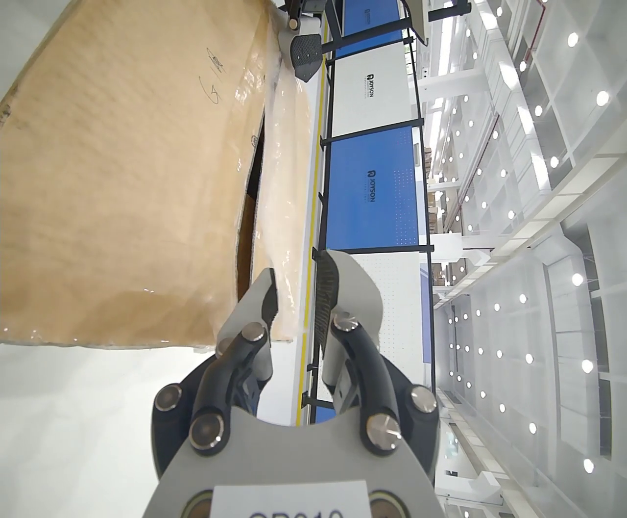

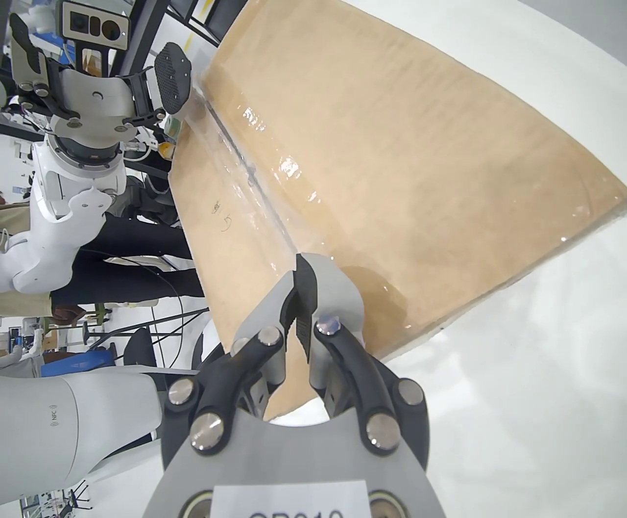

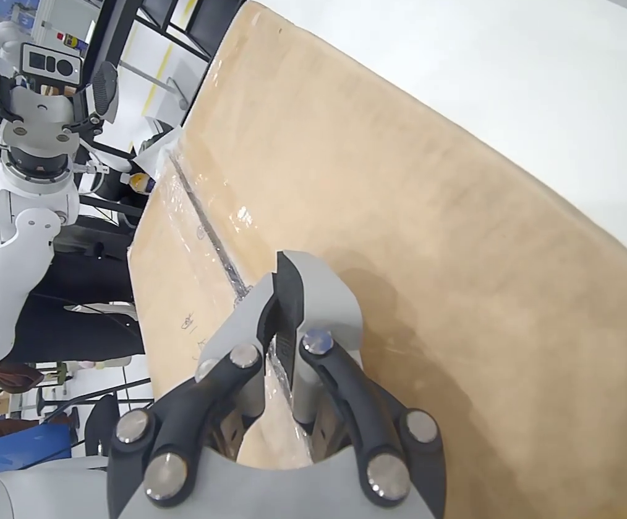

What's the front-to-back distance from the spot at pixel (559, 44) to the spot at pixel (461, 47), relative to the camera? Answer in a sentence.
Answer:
Relative to the camera, the spot at pixel (461, 47) is deeper than the spot at pixel (559, 44) by 0.044 m.
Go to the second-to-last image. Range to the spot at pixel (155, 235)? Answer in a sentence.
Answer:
The distance from the camera to the spot at pixel (155, 235) is 1.066 m.
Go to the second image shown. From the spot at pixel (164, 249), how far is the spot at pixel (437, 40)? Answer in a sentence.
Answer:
The 3D distance between the spot at pixel (164, 249) and the spot at pixel (437, 40) comes to 1.195 m.
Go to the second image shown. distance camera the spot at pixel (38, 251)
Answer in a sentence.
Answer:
From the look of it, the spot at pixel (38, 251) is 0.364 m from the camera.
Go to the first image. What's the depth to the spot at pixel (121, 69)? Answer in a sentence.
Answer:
Relative to the camera, the spot at pixel (121, 69) sits at a depth of 0.100 m.
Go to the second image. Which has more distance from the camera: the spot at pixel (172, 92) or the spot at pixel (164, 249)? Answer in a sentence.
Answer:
Between the spot at pixel (164, 249) and the spot at pixel (172, 92), the greater distance from the camera belongs to the spot at pixel (164, 249).
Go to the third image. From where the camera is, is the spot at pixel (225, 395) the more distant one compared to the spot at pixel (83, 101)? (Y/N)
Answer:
N.
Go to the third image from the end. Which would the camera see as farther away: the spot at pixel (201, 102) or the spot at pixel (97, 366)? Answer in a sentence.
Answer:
Of the two, the spot at pixel (201, 102) and the spot at pixel (97, 366), the farther is the spot at pixel (97, 366).
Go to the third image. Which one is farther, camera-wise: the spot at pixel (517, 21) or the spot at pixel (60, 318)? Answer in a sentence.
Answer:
Between the spot at pixel (517, 21) and the spot at pixel (60, 318), the one lying at greater depth is the spot at pixel (60, 318).
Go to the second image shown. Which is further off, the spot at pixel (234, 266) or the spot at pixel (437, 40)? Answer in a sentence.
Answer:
Comparing the spot at pixel (234, 266) with the spot at pixel (437, 40), the object at greater depth is the spot at pixel (437, 40).
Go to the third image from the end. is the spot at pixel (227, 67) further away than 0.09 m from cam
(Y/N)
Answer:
Y.
